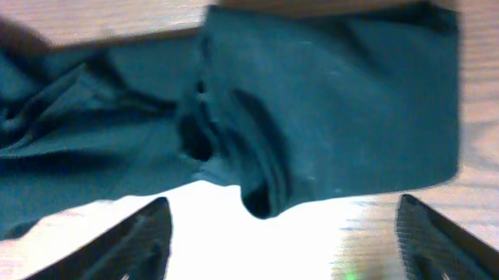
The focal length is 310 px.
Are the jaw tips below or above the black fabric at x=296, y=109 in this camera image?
below

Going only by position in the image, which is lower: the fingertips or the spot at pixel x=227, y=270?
the spot at pixel x=227, y=270

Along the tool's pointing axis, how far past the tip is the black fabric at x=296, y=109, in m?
0.105 metres

